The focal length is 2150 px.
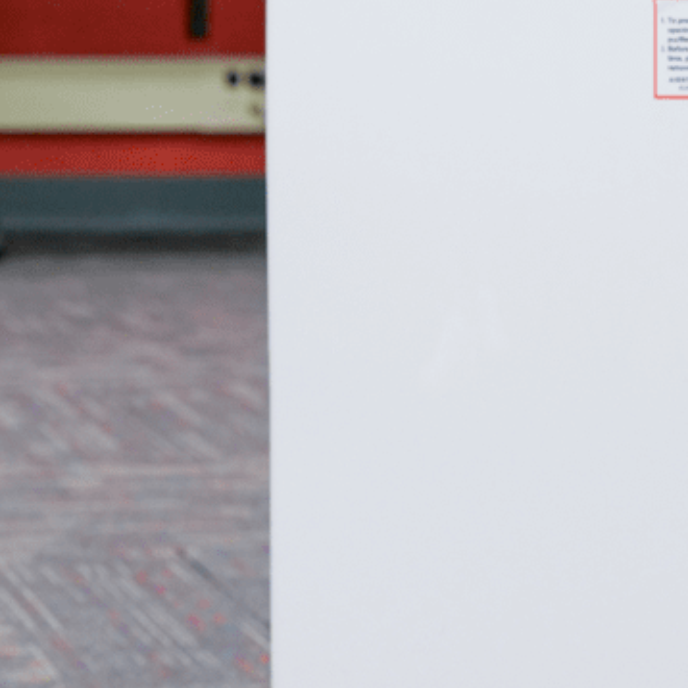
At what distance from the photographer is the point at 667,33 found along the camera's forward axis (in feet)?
2.73

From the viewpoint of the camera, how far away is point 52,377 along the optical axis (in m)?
2.51

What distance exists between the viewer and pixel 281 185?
2.96 ft

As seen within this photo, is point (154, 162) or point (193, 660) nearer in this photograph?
point (193, 660)

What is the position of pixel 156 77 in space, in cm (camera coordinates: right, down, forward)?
(-37, -53, 424)

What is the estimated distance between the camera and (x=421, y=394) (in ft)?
2.90

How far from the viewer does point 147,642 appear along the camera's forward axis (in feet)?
4.64

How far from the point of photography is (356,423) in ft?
2.94

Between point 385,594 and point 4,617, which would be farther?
point 4,617

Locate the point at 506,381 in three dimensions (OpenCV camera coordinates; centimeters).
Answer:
(7, 2, 87)

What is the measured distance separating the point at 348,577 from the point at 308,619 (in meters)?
0.03

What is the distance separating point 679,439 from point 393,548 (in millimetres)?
129

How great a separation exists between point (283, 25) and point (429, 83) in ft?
0.23

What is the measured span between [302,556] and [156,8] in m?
3.46

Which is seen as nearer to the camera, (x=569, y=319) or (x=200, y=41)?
(x=569, y=319)

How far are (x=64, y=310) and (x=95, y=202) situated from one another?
1168 millimetres

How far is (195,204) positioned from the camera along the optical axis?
4.28 metres

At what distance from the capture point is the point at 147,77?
4.24 m

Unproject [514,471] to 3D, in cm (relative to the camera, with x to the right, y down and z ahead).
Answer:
(7, 5, 88)

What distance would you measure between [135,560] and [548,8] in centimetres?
88

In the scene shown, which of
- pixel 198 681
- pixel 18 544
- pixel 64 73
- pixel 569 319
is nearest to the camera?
pixel 569 319

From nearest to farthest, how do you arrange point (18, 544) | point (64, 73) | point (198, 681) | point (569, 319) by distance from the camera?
point (569, 319), point (198, 681), point (18, 544), point (64, 73)

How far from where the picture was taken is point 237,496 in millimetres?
1854
